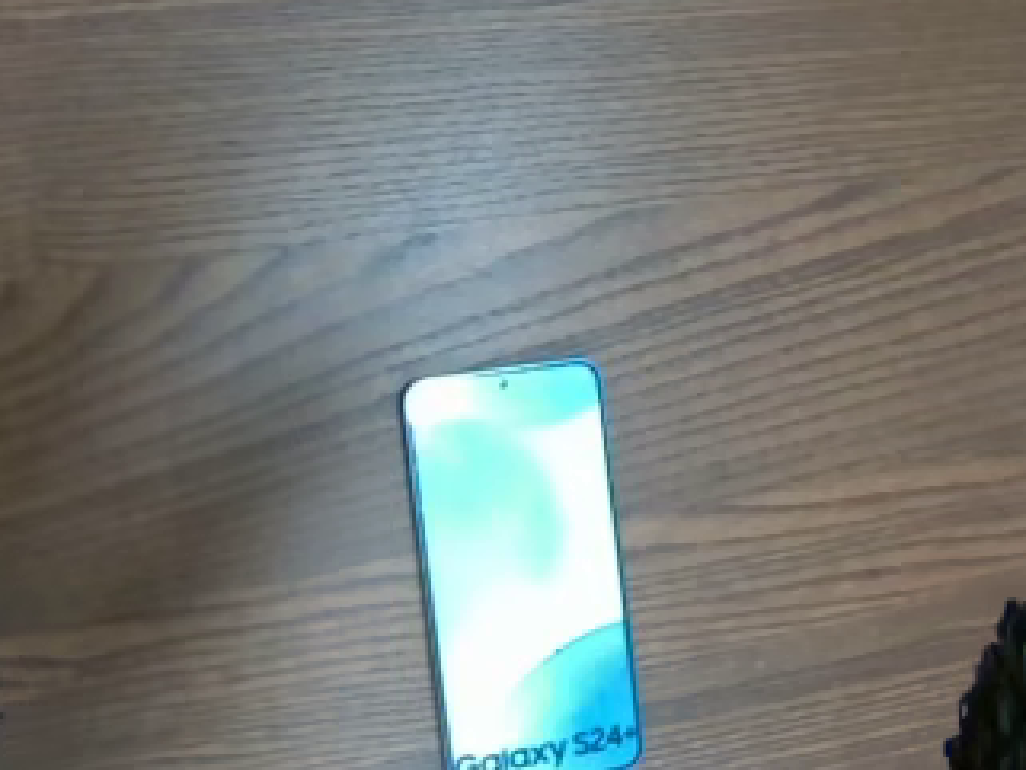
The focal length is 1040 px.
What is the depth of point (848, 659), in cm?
42.7
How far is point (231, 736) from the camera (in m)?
0.374
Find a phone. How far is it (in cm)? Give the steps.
Pixel: (532, 640)
Opposite edges: (427, 592), (617, 569)
Span in pixels = √((617 − 427)² + (592 − 569)²) = 191 px
Actual span ≈ 7.3 cm
Depth = focal length × actual span / span in pixels = 1040 × 7.3 / 191 = 39.7 cm
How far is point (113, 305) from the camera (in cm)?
36.9
